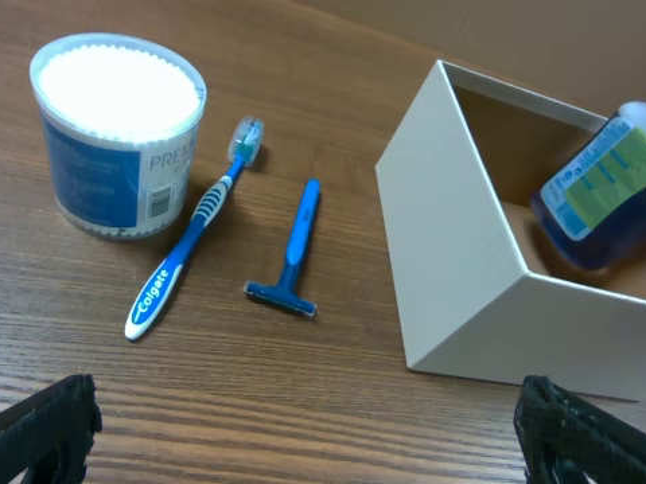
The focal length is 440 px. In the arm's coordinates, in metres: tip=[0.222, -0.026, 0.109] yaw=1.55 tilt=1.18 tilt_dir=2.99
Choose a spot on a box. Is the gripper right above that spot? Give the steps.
Box: at (626, 330)
Where the gripper would land: below the picture
Gap right in the picture ≈ 0.184 m
Gap up in the picture ≈ 0.074 m
Picture right, in the arm's axes = (cos(yaw), sin(yaw)) = (cos(1.55), sin(1.55)) = (0.021, 1.000)
Picture up, in the arm's axes = (-sin(yaw), cos(yaw)) = (-1.000, 0.021)
Move = gap right * picture right + gap up * picture up = 0.184 * (0.021, 1.000) + 0.074 * (-1.000, 0.021) = (-0.070, 0.186) m
Target = tip + move = (0.222, -0.026) + (-0.070, 0.186) = (0.152, 0.160) m
Distance to move = sqrt((-0.070)^2 + 0.186^2) = 0.199 m
Lined up (within 0.02 m)? 0.199 >= 0.02, so no
